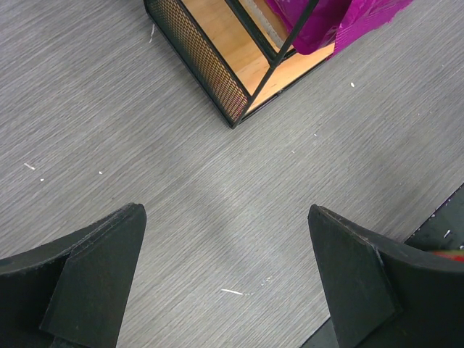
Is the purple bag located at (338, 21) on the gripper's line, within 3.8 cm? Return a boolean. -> False
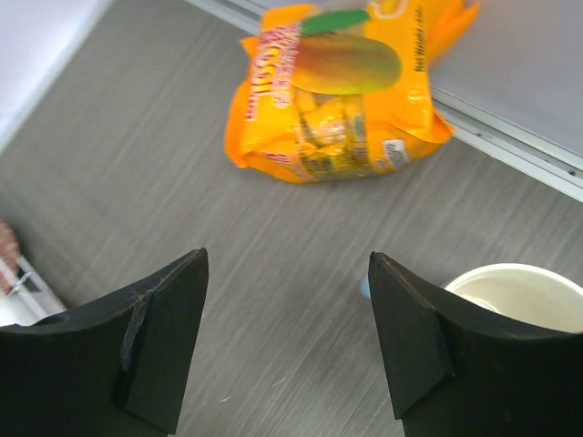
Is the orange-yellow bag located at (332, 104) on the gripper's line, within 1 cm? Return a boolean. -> False
